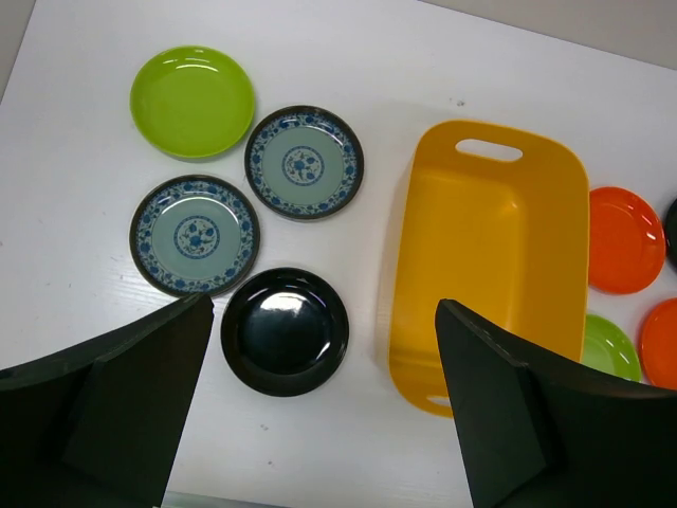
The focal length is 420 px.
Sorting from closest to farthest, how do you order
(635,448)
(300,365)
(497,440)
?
(635,448) → (497,440) → (300,365)

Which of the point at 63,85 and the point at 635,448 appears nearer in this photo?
the point at 635,448

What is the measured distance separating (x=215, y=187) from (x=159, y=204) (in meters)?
0.069

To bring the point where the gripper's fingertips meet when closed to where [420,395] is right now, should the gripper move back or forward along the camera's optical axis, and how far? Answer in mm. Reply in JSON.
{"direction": "forward", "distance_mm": 302}

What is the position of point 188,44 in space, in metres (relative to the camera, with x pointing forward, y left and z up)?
(0.540, 0.196, 0.279)

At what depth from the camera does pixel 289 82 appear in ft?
1.811

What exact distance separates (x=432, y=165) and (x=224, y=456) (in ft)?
1.429

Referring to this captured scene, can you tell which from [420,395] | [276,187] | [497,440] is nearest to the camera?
[497,440]

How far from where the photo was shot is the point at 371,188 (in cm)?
54.5

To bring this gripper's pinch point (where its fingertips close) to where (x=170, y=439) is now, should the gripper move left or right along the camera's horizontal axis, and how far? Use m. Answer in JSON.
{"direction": "left", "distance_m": 0.041}

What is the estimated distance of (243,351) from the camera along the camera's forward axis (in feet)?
1.589

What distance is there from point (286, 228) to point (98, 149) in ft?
0.814

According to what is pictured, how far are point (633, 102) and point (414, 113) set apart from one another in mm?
348

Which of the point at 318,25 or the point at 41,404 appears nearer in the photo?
the point at 41,404

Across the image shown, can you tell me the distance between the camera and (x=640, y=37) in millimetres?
595

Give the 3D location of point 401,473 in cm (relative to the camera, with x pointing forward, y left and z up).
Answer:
(49.7, -7.6, -26.0)

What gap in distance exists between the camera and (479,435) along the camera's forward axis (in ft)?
0.340

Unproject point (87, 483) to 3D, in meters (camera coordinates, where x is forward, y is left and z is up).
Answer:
(0.079, 0.048, -0.043)

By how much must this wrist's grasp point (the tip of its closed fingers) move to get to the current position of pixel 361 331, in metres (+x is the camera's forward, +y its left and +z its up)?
(0.366, -0.034, -0.075)

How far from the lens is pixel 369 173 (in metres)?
0.548

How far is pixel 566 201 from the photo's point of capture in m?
0.483

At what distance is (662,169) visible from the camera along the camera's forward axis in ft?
2.006

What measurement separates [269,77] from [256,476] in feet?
1.629

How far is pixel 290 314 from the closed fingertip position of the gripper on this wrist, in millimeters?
357

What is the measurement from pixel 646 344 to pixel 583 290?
215mm

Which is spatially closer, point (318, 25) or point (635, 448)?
point (635, 448)

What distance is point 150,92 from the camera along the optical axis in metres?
0.519
